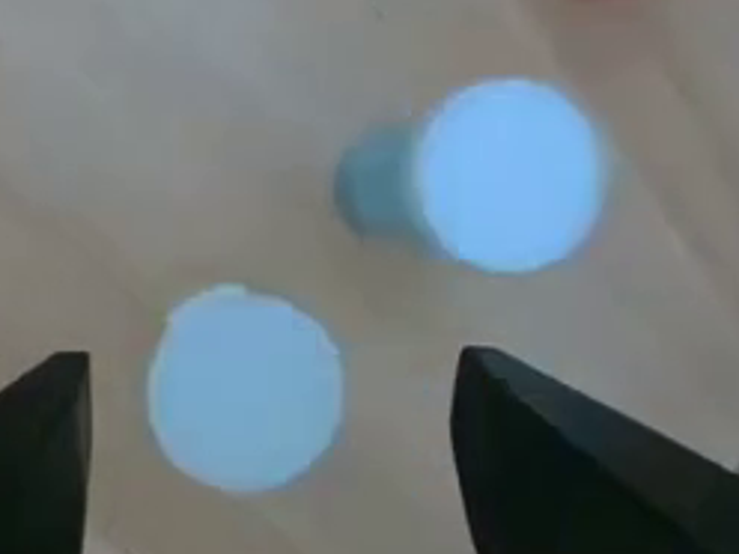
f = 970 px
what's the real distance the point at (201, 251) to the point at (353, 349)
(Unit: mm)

It comes to 36 mm.

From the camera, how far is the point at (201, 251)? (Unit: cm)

The point at (201, 251) sits about 18.8 cm away.

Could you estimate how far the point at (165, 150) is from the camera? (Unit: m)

About 0.185 m.

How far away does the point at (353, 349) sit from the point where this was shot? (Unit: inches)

Estimated at 7.8 in.

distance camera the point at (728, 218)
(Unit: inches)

Somewhere near 8.4 in.

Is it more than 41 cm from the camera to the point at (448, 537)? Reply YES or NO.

NO

